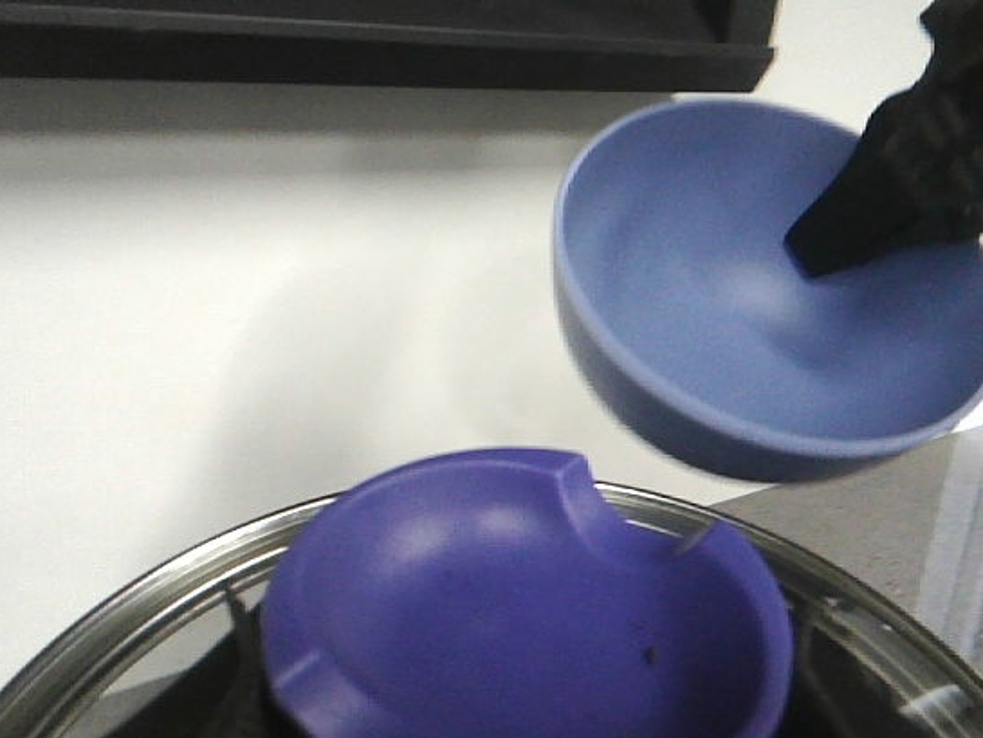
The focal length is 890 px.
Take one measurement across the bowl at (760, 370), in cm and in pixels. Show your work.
Physical size ~ 13.9 cm
Edges: (588, 145), (923, 441)
Apparent size = sqrt((923 - 588)**2 + (441 - 145)**2) = 447 px
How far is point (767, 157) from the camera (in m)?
0.328
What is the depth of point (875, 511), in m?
0.674
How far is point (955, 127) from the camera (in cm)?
27.3
